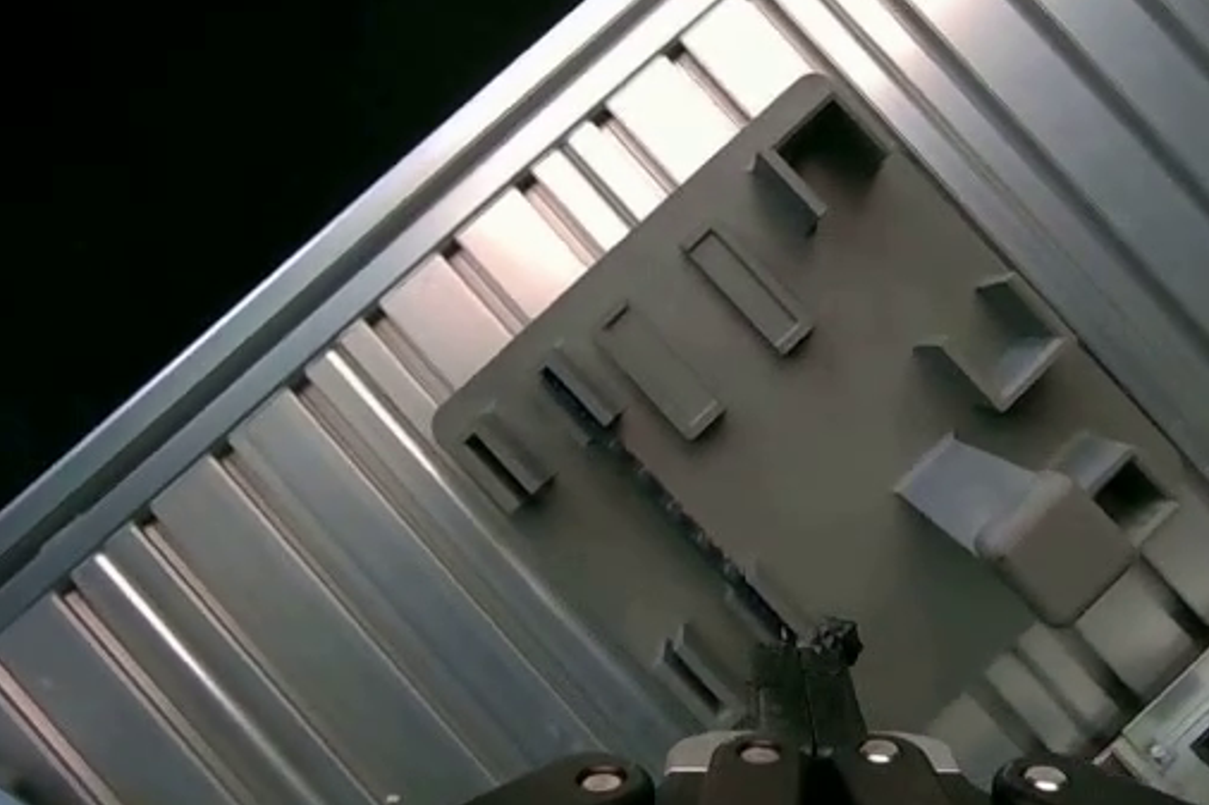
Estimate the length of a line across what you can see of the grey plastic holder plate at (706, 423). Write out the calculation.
Physical size ≈ 21.6 cm
Edges: (618, 247), (992, 656)
Size in pixels = √((992 − 618)² + (656 − 247)²) = 554 px
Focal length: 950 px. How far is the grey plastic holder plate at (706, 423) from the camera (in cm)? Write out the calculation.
Depth = focal length × physical size / size in pixels = 950 × 21.6 / 554 = 37.0 cm
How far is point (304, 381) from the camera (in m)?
0.373
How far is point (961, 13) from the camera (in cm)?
38.4
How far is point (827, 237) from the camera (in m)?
0.372
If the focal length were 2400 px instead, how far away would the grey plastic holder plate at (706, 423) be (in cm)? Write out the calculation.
Depth = focal length × physical size / size in pixels = 2400 × 21.6 / 554 = 93.6 cm
